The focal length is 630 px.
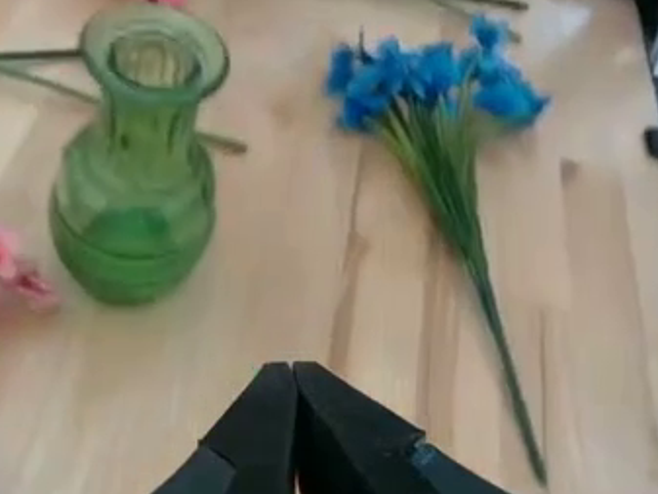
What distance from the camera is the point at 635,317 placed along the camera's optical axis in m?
0.415

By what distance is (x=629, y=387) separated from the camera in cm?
38.2

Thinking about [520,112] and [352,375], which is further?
[520,112]

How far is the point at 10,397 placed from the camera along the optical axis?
255 millimetres

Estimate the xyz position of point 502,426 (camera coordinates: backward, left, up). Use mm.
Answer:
(-337, -88, -93)

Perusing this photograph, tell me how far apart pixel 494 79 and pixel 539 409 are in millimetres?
221

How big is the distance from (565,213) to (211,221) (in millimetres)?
267

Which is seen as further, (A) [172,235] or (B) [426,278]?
(B) [426,278]

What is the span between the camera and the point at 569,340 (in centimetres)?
38.6

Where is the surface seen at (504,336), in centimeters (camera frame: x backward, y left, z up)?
(-37.1, -9.7, -5.1)

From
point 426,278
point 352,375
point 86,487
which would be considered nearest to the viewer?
point 86,487

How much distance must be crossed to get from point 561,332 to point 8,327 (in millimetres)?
303

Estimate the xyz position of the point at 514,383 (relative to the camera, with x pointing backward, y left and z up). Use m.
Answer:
(-0.353, -0.098, -0.074)

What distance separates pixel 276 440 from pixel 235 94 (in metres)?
0.359

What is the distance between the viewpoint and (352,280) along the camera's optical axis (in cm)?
35.7

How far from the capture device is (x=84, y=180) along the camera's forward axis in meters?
0.242

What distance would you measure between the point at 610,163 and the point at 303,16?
0.246 m

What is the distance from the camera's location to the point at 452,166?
0.406 m

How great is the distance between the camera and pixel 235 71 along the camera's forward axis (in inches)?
16.58

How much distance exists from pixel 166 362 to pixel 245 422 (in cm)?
22.5

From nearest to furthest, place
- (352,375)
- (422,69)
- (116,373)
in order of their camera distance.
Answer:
(116,373)
(352,375)
(422,69)

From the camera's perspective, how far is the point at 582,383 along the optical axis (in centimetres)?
37.2

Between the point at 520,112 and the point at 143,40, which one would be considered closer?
the point at 143,40
